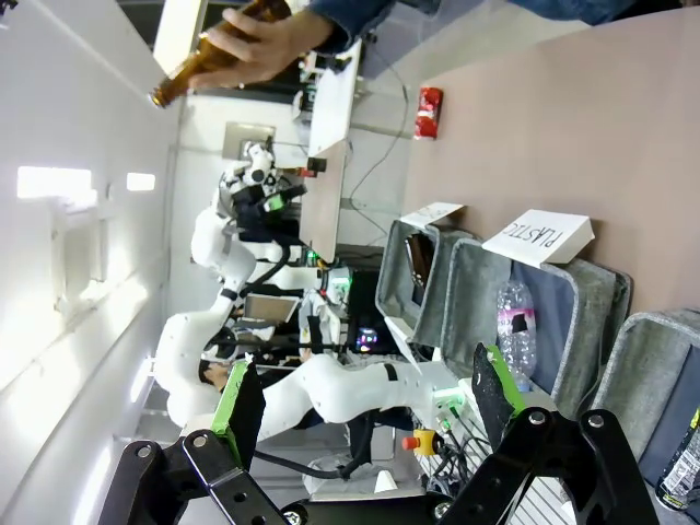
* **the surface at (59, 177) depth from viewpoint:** 208 cm
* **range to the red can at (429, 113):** 84 cm
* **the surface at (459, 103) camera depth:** 76 cm
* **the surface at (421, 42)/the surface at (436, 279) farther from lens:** the surface at (421, 42)
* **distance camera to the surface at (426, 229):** 73 cm
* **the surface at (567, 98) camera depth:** 47 cm
